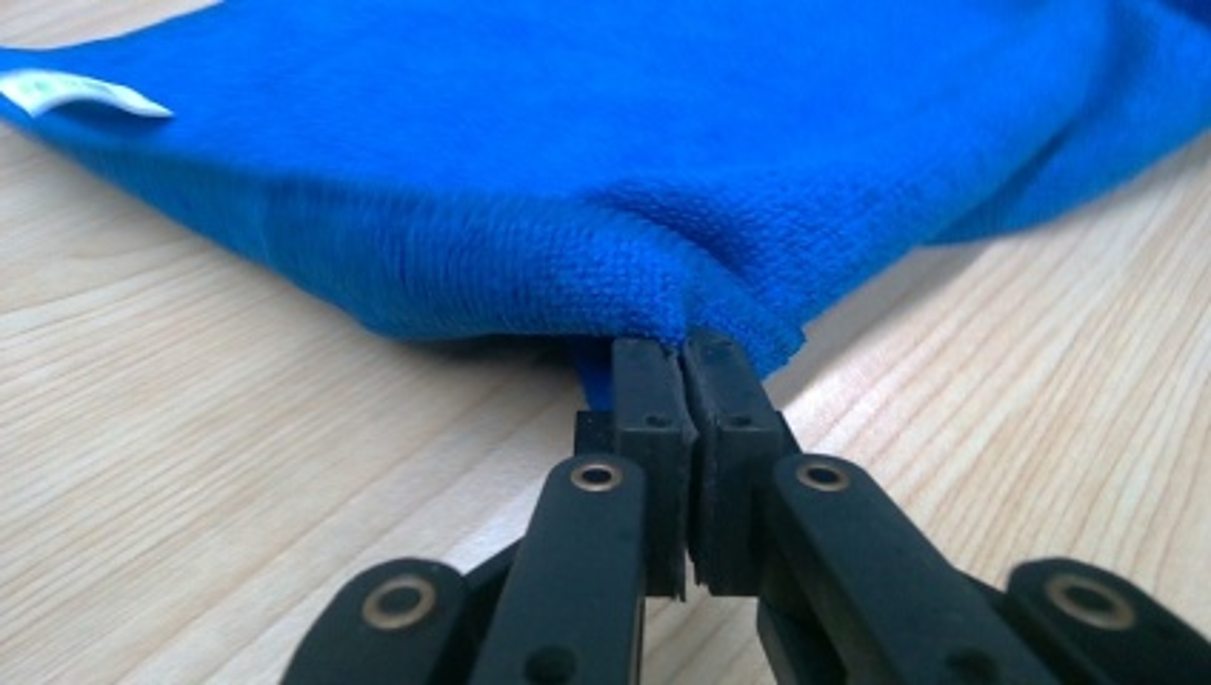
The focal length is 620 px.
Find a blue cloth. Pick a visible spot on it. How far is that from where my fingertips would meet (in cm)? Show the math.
Where the fingertips would meet: pixel (659, 383), depth ≈ 11.4 cm
Blue cloth: pixel (766, 115), depth ≈ 18.4 cm
Forward = object depth − fingertip depth = 18.4 − 11.4 = 7.0 cm
Right of the fingertips ≈ 3.8 cm
Down from the fingertips ≈ -7.5 cm
Distance = √(forward² + right² + down²) = √(7.0² + 3.8² + (-7.5)²) = 10.9 cm
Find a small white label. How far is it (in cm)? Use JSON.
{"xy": [38, 89], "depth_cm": 16.1}
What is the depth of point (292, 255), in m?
0.132
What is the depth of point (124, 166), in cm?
15.7
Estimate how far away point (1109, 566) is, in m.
0.119
